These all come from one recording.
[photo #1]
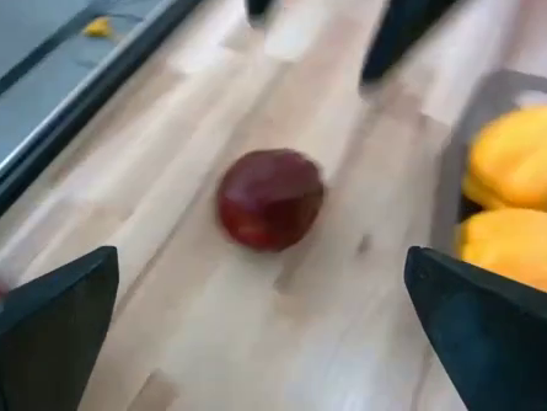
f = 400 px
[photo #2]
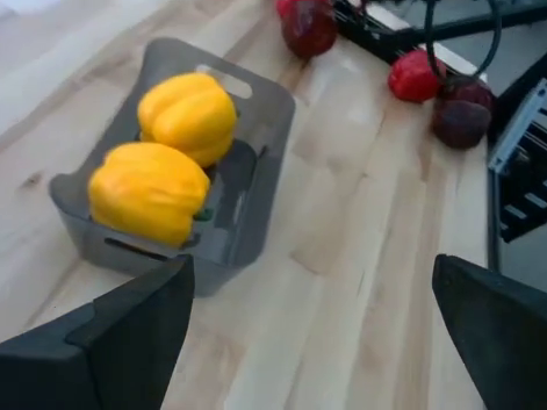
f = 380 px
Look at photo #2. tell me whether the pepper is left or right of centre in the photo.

Left

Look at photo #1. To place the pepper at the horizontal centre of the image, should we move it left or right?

Left

